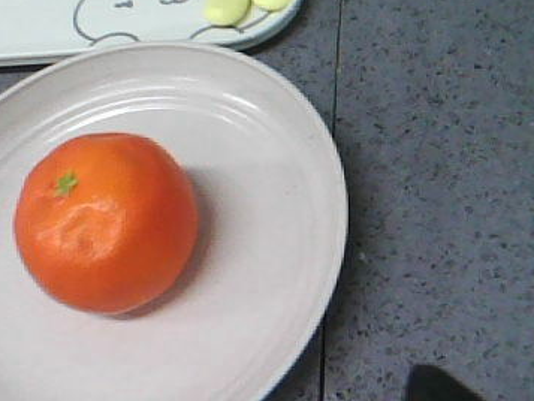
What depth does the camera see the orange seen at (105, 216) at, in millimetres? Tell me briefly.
I'd say 255 mm.

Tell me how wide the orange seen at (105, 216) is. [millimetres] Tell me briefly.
69 mm

